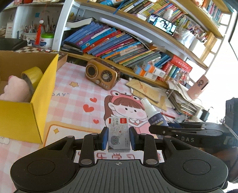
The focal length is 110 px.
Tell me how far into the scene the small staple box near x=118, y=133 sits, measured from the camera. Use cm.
14 centimeters
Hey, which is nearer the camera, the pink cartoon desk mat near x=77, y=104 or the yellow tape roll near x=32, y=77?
The yellow tape roll
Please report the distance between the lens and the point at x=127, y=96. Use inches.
18 inches
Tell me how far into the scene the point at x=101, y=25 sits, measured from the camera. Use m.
0.49 meters
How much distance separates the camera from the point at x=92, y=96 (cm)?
37 centimeters
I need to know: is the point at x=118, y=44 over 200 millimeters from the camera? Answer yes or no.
Yes
